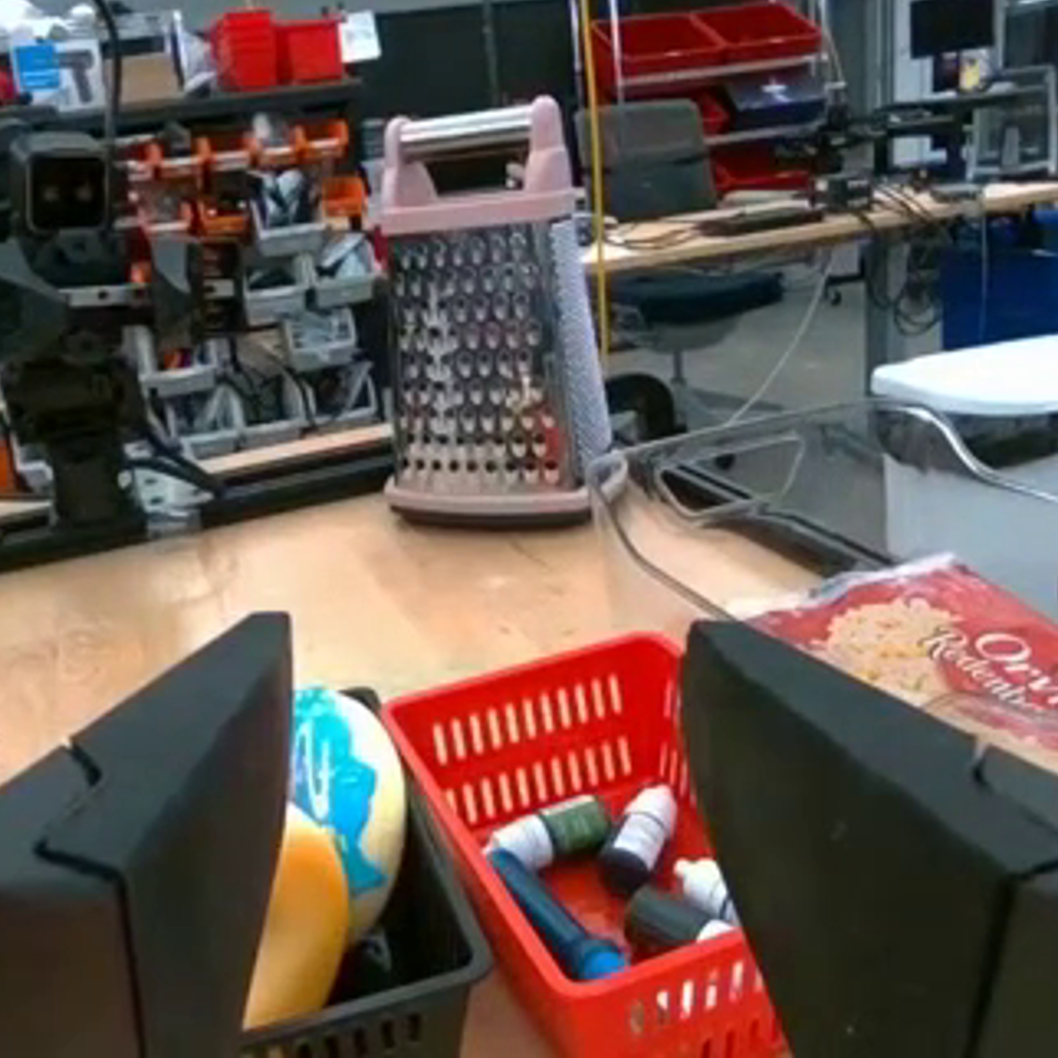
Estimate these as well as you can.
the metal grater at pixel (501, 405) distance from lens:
66.5 centimeters
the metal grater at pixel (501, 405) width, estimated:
12.0 centimeters
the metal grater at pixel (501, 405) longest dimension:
25.0 centimeters
